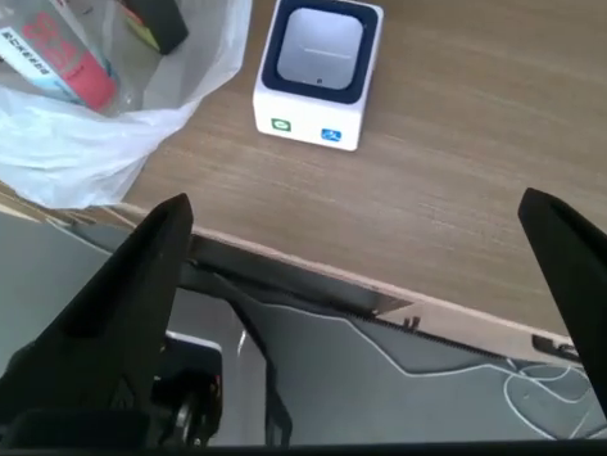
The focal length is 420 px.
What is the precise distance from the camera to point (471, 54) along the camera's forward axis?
0.43 metres

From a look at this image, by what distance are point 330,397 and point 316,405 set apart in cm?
4.0

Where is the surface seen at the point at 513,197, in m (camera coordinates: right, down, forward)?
(0.201, -0.029, 0.391)

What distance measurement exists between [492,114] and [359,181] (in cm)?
15.3

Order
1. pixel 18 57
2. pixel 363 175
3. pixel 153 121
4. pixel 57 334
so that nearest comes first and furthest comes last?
pixel 57 334
pixel 18 57
pixel 153 121
pixel 363 175

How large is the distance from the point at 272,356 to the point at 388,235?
0.79 m

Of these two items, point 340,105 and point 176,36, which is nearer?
point 340,105

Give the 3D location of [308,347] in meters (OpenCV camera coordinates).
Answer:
(0.014, 0.309, 1.084)

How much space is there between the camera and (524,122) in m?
0.41

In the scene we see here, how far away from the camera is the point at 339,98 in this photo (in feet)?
1.14

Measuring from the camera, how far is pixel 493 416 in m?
1.04

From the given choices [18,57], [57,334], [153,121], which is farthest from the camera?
[153,121]

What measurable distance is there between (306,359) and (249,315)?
18.5cm

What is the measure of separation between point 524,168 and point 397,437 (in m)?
0.86

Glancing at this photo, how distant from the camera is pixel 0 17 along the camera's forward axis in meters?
0.25

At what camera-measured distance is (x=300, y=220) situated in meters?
0.39

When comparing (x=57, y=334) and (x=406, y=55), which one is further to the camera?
(x=406, y=55)

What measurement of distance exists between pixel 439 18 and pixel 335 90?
0.593 feet

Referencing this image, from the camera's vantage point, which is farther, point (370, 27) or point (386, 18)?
point (386, 18)

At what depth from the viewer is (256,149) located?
0.40 m

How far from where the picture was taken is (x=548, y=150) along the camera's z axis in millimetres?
401

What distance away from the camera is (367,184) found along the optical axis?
0.40m

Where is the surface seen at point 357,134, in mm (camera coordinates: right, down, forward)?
(48, -83, 369)
